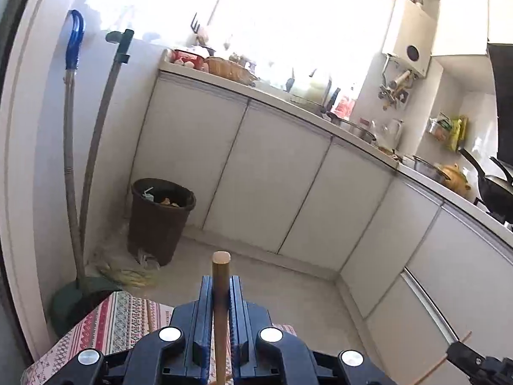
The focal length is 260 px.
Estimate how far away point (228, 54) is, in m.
1.407
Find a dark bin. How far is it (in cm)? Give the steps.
Location: (155, 225)
Opposite edges: (131, 213), (183, 228)
Apparent size = sqrt((183 - 131)**2 + (228 - 213)**2) = 54 px
Real size ~ 21.1 cm
Distance from the camera = focal length * real size / apparent size = 260 * 21.1 / 54 = 101.6 cm
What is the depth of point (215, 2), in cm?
129.1
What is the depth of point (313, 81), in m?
1.300
